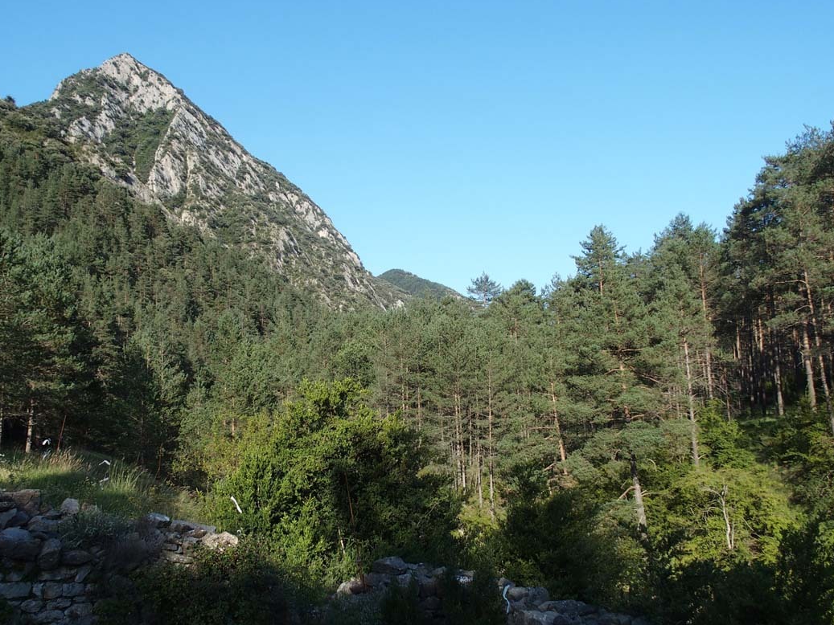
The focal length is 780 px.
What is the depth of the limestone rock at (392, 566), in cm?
770.0
